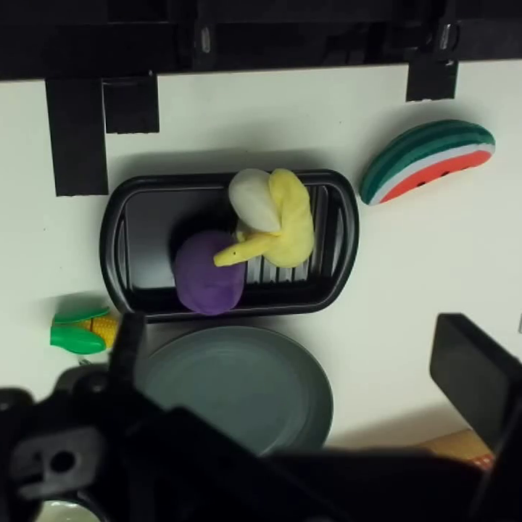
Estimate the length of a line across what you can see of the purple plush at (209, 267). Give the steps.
Physical span ≈ 8.0 cm
Endpoints: (209, 230), (209, 315)
Span in the image = 315 - 230 = 85 px
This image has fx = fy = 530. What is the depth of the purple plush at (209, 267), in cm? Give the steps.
Distance = focal length · physical span / span in the image = 530 · 8.0 / 85 = 49.9 cm
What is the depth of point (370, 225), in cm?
56.0
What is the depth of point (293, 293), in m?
0.558
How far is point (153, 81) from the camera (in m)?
0.480
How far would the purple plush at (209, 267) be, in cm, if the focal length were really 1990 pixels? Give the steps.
Distance = focal length · physical span / span in the image = 1990 · 8.0 / 85 = 187.3 cm
